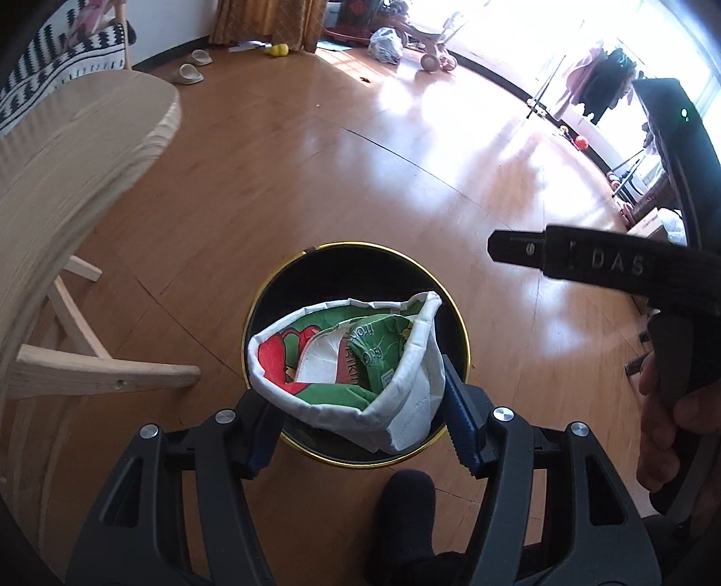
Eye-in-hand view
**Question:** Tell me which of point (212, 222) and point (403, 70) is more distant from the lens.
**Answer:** Point (403, 70)

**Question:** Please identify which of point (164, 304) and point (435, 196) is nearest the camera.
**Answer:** Point (164, 304)

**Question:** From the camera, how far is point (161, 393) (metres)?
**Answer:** 0.401 metres

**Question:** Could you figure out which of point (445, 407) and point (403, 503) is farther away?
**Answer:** Point (403, 503)

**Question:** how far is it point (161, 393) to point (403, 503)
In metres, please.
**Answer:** 0.481 metres

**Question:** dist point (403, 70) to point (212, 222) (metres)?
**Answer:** 1.634 metres

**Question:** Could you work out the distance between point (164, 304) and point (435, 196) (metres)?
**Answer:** 0.790 metres

